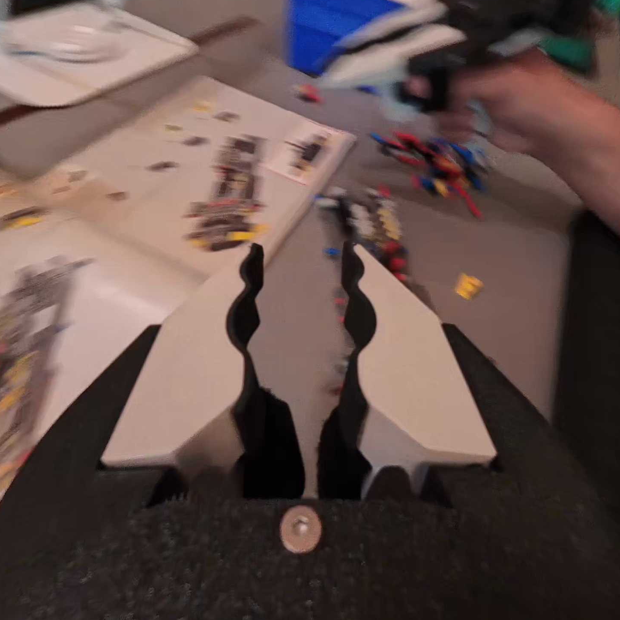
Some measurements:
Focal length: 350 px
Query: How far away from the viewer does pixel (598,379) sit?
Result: 9.6 inches
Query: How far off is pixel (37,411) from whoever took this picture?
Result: 7.1 inches
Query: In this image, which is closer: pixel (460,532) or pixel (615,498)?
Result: pixel (460,532)
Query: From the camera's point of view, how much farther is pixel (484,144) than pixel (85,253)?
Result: 8.7 inches
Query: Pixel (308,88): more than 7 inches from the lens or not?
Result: yes
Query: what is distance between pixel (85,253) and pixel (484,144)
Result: 17.9 inches
